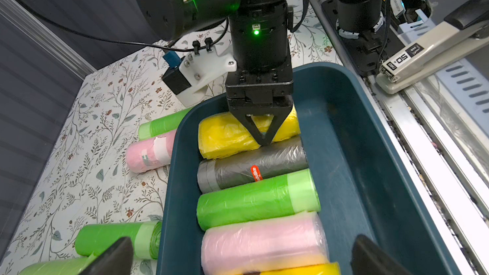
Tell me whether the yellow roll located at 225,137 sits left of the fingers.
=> yes
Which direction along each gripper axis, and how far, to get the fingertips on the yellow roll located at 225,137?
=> left by 0.8 inches, down by 2.4 inches, forward by 7.4 inches
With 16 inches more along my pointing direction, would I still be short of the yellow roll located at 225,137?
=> no
